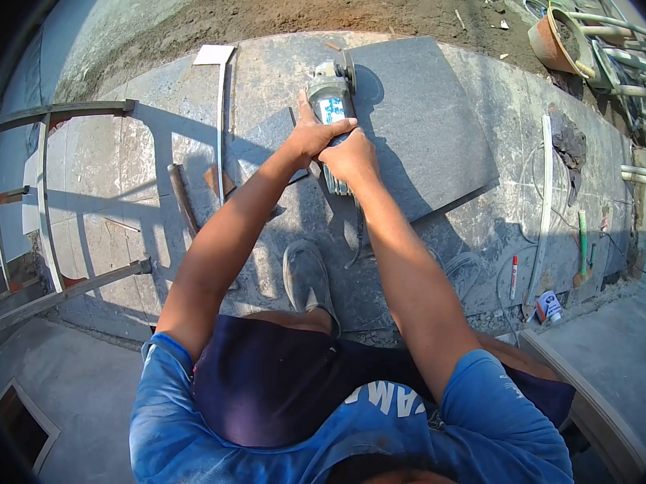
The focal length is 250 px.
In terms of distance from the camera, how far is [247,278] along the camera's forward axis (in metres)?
0.605

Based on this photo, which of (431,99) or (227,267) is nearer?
(227,267)

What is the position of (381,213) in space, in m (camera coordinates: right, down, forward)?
(0.076, -0.037, 0.314)

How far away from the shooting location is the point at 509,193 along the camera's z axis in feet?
1.823

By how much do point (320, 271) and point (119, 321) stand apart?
793 millimetres

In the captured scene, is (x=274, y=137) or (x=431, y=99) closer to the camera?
(x=431, y=99)

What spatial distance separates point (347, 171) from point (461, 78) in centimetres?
50.3

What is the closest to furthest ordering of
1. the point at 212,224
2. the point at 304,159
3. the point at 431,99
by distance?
the point at 212,224
the point at 304,159
the point at 431,99

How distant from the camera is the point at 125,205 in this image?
22.14 inches

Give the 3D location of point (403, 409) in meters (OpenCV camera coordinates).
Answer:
(0.088, 0.189, 0.223)

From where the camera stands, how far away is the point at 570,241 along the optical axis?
58.3cm

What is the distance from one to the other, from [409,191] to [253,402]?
45.2cm

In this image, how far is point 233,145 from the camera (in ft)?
1.746

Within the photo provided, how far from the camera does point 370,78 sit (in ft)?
1.389

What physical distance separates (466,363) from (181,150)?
2.326 ft

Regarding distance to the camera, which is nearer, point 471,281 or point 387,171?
point 387,171

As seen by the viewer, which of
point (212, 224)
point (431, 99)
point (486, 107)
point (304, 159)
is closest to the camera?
point (212, 224)

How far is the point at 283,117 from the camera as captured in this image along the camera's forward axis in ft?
1.674

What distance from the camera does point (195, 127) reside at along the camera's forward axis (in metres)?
0.515

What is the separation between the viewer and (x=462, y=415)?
0.534 ft

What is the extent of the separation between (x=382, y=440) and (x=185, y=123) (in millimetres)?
721

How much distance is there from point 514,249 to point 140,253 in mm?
1123

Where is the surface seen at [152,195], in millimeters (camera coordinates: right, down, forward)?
(-469, -127, 555)
